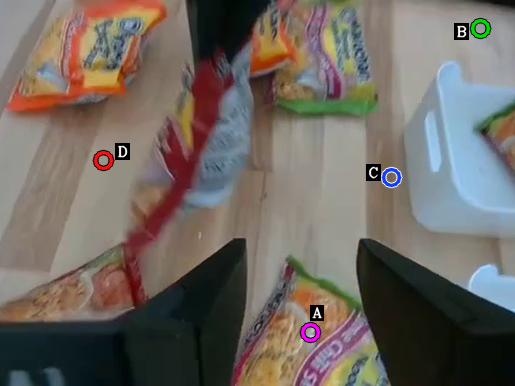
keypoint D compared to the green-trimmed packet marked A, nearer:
The green-trimmed packet marked A
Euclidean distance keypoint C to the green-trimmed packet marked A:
17.4 centimetres
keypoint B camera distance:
43.1 centimetres
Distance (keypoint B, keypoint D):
47.7 centimetres
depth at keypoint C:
34.0 centimetres
